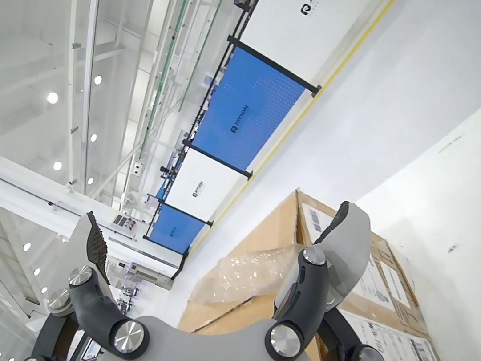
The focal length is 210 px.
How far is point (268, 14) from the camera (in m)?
2.064
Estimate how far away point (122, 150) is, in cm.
518.8
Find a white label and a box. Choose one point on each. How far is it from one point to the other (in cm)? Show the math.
White label: at (394, 282), depth ≈ 22.5 cm
Box: at (381, 308), depth ≈ 18.6 cm
Offset in the image plane ≈ 4.6 cm
Depth offset = 22.5 − 18.6 = 3.9 cm
Total distance = √(offset in the image plane² + depth offset²) = √(4.6² + 3.9²) = 6.0 cm
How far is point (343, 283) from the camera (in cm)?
8.1
